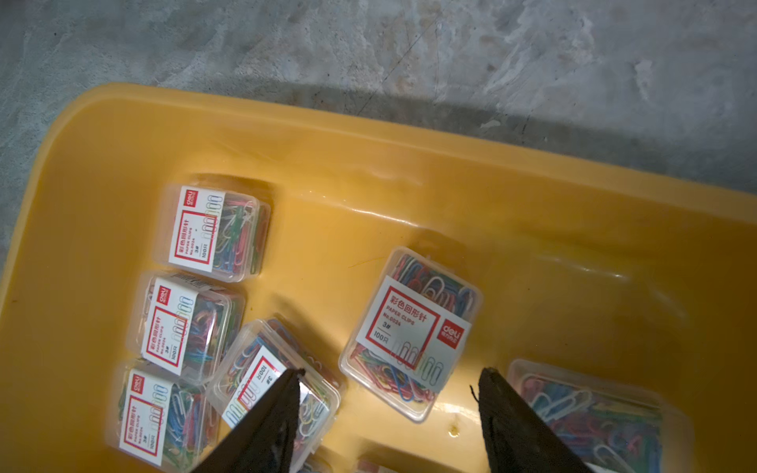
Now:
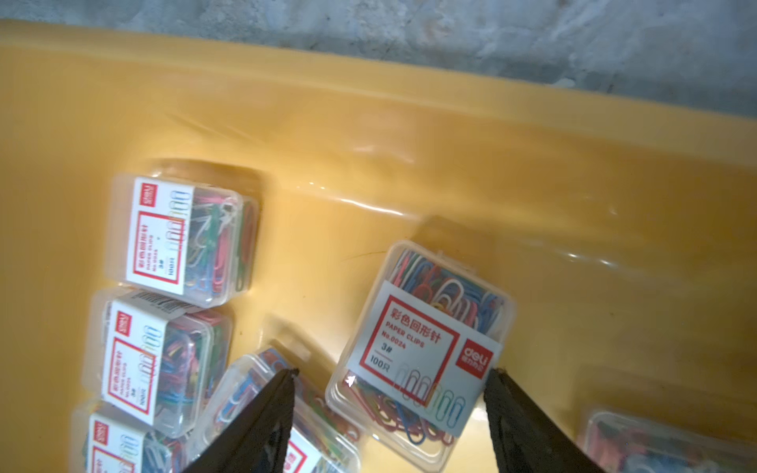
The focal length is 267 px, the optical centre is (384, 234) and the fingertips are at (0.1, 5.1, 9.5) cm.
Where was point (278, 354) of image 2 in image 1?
[279, 324]
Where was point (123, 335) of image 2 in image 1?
[163, 304]
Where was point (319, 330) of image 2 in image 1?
[312, 304]
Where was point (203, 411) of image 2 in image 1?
[219, 367]
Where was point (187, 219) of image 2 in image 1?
[219, 216]
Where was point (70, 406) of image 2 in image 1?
[112, 365]
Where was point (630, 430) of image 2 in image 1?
[535, 369]
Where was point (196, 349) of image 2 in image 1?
[217, 317]
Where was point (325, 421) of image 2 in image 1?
[313, 369]
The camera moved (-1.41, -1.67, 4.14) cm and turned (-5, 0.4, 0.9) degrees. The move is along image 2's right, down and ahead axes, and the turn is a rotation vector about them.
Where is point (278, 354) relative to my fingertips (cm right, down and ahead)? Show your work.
Match in image 1: (279, 324)
Lens distortion: small
With the camera's turn undone = (279, 324) rotated by (5, -0.4, -0.9) degrees = (281, 301)
Parallax in y = 301 - 354 = -53 px
Pixels from centre = 301 - 234 = 67 px
Depth = (focal length * move down - pixels from centre * move ahead) / parallax = (267 * (-1.67) - 67 * 4.14) / (-53) = (-445.89 - 277.38) / (-53) = -723.27 / (-53) = 13.6 cm
Right of the camera ≈ -5.4 cm
Down from the camera ≈ 5.8 cm
Offset = (right, down, depth) - fingertips = (-5.4, 5.8, 13.6) - (0.1, 5.1, 9.5) = (-5.5, 0.7, 4.1) cm
Between the fingers? no
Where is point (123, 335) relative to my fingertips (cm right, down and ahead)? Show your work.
Match in image 1: (163, 304)
Lens distortion: small
With the camera's turn undone = (163, 304) rotated by (5, -0.4, -0.9) degrees = (165, 283)
Parallax in y = 283 - 335 = -52 px
Pixels from centre = 283 - 234 = 49 px
Depth = (focal length * move down - pixels from centre * move ahead) / parallax = (267 * (-1.67) - 49 * 4.14) / (-52) = (-445.89 - 202.86) / (-52) = -648.75 / (-52) = 12.5 cm
Right of the camera ≈ -12.3 cm
Down from the camera ≈ 4.4 cm
Offset = (right, down, depth) - fingertips = (-12.3, 4.4, 12.5) - (0.1, 5.1, 9.5) = (-12.4, -0.7, 3.0) cm
Between the fingers? no
